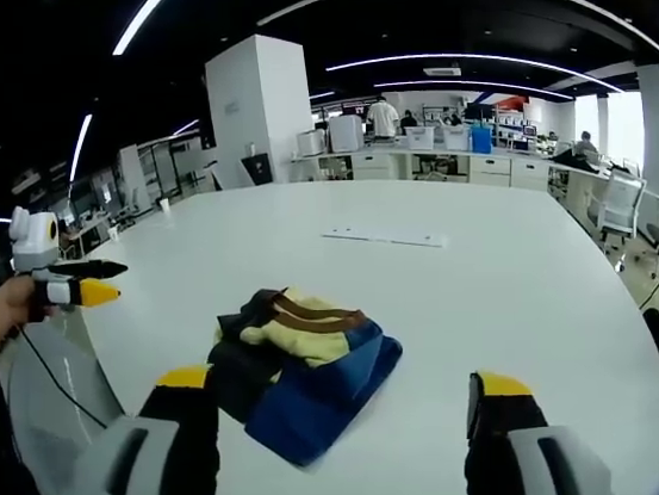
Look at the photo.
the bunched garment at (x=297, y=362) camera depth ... 0.258 m
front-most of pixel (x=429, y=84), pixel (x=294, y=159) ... Pixel (x=294, y=159)
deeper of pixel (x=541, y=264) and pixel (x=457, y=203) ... Pixel (x=457, y=203)
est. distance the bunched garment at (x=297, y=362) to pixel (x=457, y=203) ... 0.696 m
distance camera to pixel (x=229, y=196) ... 1.368 m
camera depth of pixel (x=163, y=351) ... 0.315 m
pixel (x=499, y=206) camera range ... 0.654 m
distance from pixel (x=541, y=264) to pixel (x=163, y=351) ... 0.702 m
